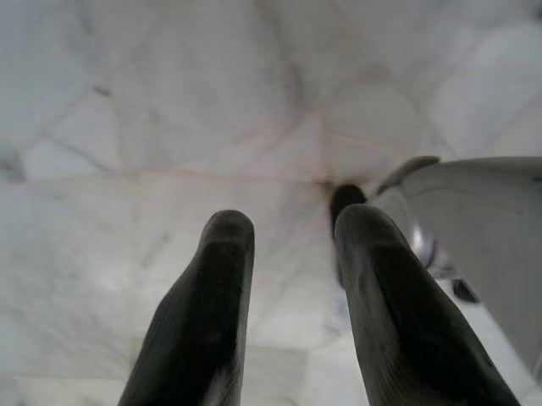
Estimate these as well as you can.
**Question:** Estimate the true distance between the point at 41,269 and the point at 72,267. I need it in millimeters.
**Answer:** 65 millimeters.

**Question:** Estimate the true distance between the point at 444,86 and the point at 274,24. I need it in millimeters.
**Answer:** 324 millimeters.

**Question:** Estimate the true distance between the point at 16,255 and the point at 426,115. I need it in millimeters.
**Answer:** 821 millimeters.

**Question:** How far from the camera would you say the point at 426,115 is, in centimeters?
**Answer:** 61.6 centimeters.

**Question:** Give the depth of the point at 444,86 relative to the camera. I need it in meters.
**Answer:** 0.615 meters.

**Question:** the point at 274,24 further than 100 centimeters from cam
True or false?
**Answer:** False.

